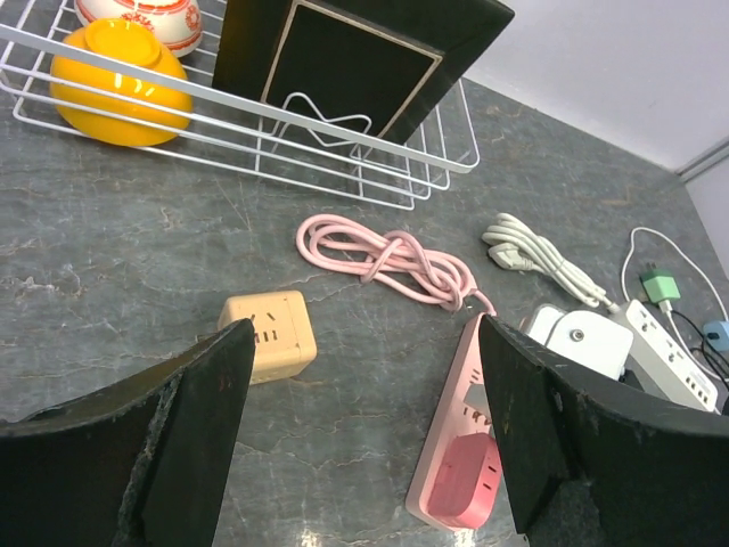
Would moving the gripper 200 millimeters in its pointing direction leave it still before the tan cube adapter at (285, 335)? No
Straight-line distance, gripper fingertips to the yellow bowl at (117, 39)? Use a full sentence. The straight-line distance between the gripper tips and the yellow bowl at (117, 39) is 344 millimeters.
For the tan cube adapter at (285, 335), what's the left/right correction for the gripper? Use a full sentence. Seen from the wrist camera, the tan cube adapter at (285, 335) is offset from the fingertips by 59 millimeters left.
